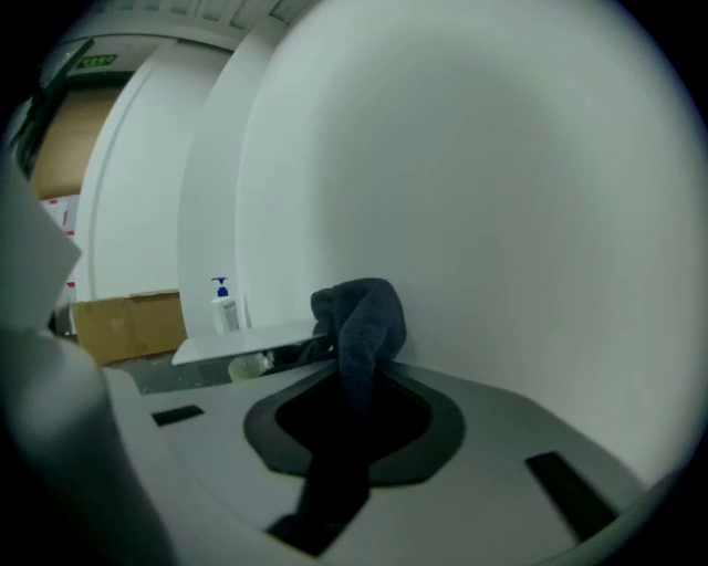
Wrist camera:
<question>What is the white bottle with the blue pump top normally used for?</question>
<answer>Dispensing liquid</answer>
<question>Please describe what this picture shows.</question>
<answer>A wide-angle view shows a dark, bunched-up cloth near a gripper, with a white wall behind it and a pump bottle and a cardboard box in the background.</answer>
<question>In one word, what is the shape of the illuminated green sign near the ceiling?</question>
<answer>Rectangular</answer>
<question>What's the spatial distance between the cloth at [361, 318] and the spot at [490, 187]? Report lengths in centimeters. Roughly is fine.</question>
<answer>11</answer>
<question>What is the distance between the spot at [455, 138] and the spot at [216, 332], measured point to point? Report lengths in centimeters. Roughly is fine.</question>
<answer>71</answer>
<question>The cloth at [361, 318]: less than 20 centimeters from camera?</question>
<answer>yes</answer>
